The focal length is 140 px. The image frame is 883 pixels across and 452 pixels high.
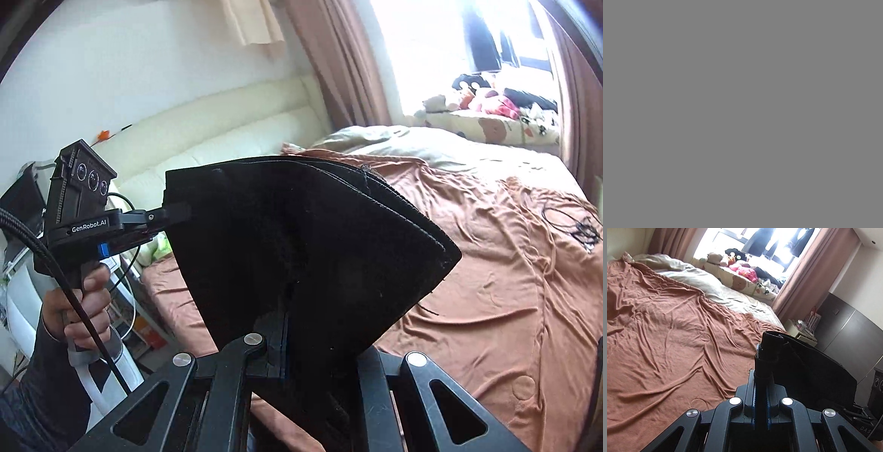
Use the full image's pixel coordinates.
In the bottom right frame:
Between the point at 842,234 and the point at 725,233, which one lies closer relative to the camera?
the point at 842,234

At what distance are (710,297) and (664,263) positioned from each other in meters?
0.518

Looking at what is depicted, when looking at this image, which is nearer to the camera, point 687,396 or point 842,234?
point 687,396

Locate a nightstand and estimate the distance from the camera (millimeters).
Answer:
(801,332), 1715 millimeters

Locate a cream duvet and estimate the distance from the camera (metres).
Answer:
(695, 280), 0.994 metres

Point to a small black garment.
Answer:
(806,373)

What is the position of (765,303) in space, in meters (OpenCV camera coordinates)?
(0.264, -0.478, 1.772)

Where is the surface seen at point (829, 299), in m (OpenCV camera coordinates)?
(1.288, -0.625, 1.788)

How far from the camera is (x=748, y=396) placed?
0.277 ft

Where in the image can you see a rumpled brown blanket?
(656,339)

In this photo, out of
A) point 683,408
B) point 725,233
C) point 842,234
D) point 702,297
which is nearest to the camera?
point 683,408

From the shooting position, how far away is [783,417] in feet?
0.222

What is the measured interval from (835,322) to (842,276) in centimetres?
79.5

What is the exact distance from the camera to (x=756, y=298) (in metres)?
1.812

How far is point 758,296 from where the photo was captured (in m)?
1.801

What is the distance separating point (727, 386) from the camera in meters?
0.546

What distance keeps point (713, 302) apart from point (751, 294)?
86.8 cm

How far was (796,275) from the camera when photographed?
60.82 inches

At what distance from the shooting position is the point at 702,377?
20.73 inches

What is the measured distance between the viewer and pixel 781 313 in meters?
1.868

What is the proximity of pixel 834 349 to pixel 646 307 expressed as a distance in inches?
78.21
